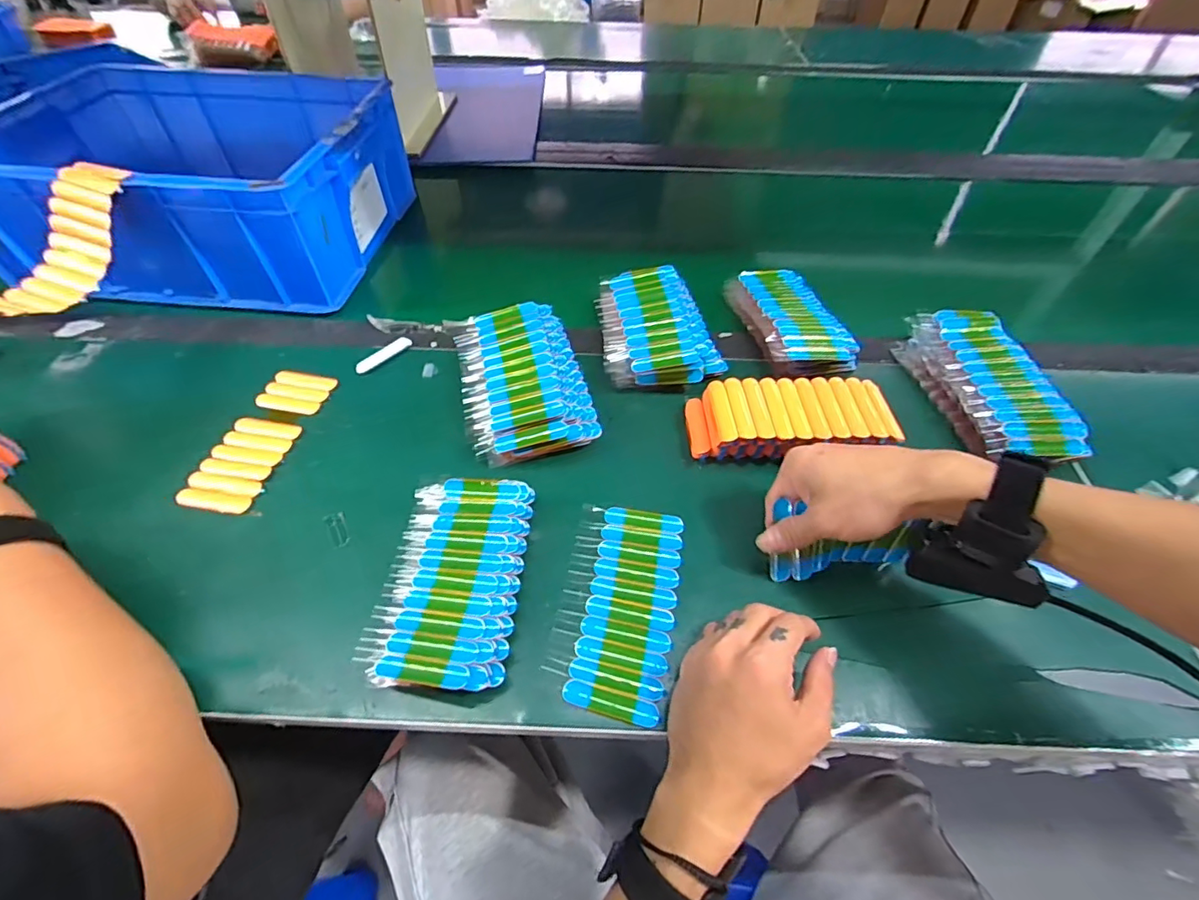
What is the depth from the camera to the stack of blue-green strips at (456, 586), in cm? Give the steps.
Edges: (465, 478), (429, 689)
Physical size across the line of sight ≈ 15.4 cm
Apparent size = √((465 - 429)² + (689 - 478)²) = 214 px
Focal length ≈ 520 px
Depth = focal length × physical size / apparent size = 520 × 15.4 / 214 = 37.4 cm
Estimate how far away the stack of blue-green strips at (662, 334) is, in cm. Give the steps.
Edges: (604, 365), (727, 365)
Physical size across the line of sight ≈ 12.5 cm
Apparent size = 727 - 604 = 123 px
Depth = focal length × physical size / apparent size = 520 × 12.5 / 123 = 52.8 cm
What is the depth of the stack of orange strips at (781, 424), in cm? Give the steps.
Edges: (685, 424), (900, 424)
Physical size across the line of sight ≈ 18.6 cm
Apparent size = 900 - 685 = 215 px
Depth = focal length × physical size / apparent size = 520 × 18.6 / 215 = 45.0 cm
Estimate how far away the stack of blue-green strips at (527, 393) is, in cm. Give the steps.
Edges: (500, 310), (543, 456)
Physical size across the line of sight ≈ 13.9 cm
Apparent size = √((543 - 500)² + (456 - 310)²) = 152 px
Depth = focal length × physical size / apparent size = 520 × 13.9 / 152 = 47.6 cm
